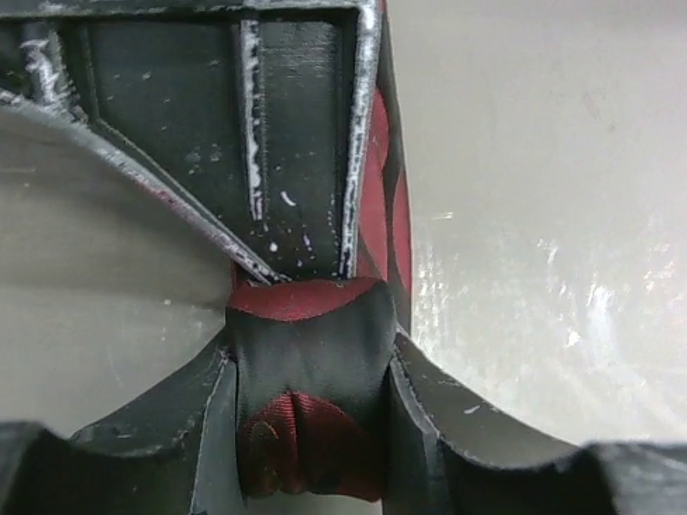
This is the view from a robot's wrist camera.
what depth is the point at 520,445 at About 4.1 centimetres from the camera.
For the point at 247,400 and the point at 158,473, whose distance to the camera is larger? That would be the point at 247,400.
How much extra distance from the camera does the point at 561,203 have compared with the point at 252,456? By about 7.4 centimetres.
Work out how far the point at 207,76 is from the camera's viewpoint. Around 10.3 centimetres.
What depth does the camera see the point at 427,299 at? It's about 16.4 centimetres away.
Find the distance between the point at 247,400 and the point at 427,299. Around 7.2 centimetres.
